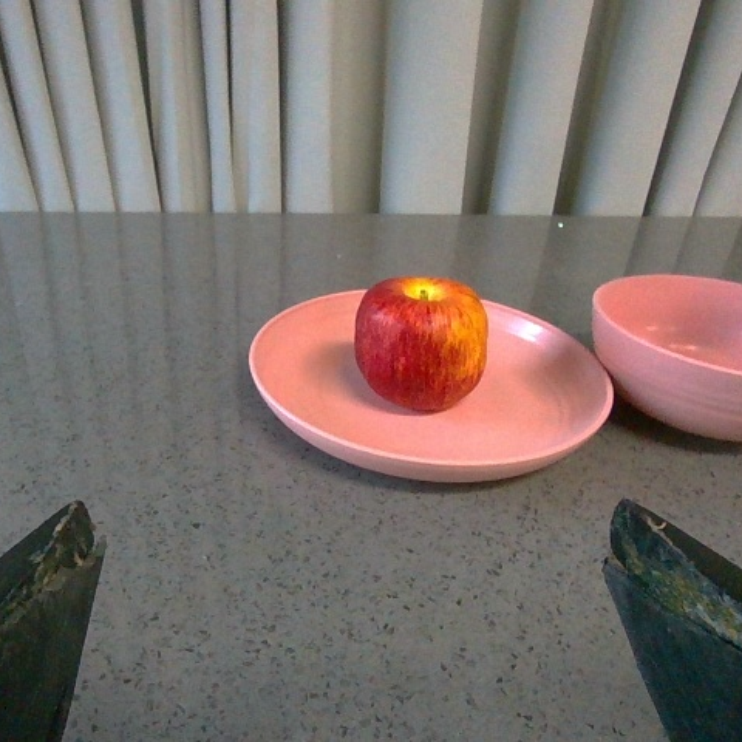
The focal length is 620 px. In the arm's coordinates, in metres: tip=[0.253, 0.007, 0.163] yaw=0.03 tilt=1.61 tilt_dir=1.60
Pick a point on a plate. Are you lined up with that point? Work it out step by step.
Plate: pixel (317, 387)
Going straight down, the gripper lands: below the image
Offset right in the image ≈ 0.012 m
Offset up in the image ≈ 0.230 m
Image right, in the arm's axes = (cos(yaw), sin(yaw)) = (cos(0.03), sin(0.03)) = (1.000, 0.030)
Image up, in the arm's axes = (-sin(yaw), cos(yaw)) = (-0.030, 1.000)
Move = offset right × image right + offset up × image up = 0.012 × (1.000, 0.030) + 0.230 × (-0.030, 1.000) = (0.005, 0.230) m
New position = tip + move = (0.253, 0.007) + (0.005, 0.230) = (0.258, 0.237) m
Distance to move = √(0.005² + 0.230²) = 0.230 m
Lined up (within 0.02 m)? 0.230 ≥ 0.02, so no
